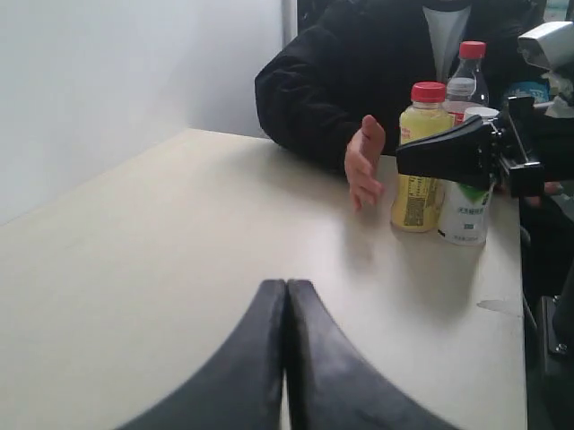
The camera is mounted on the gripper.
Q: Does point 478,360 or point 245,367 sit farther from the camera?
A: point 478,360
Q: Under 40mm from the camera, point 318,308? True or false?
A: false
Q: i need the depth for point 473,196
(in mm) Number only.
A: 529
